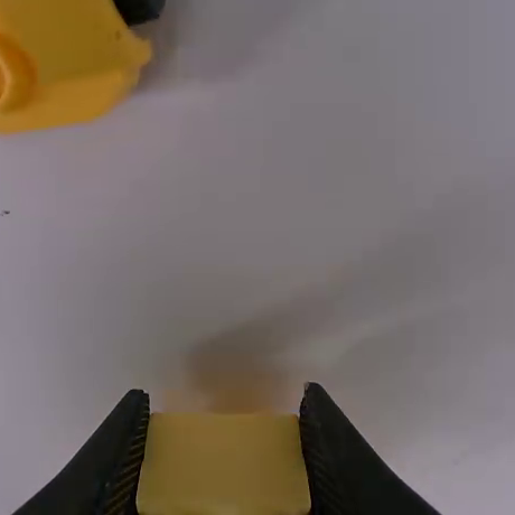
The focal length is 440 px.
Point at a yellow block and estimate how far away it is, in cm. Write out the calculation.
Location: (209, 464)
Opposite edges: (143, 464), (303, 464)
Apparent span = 303 - 143 = 160 px
Actual span ≈ 3.0 cm
Depth = focal length * actual span / apparent span = 440 * 3.0 / 160 = 8.2 cm
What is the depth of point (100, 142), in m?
0.082
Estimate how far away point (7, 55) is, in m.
0.053
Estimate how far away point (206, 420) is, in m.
0.087
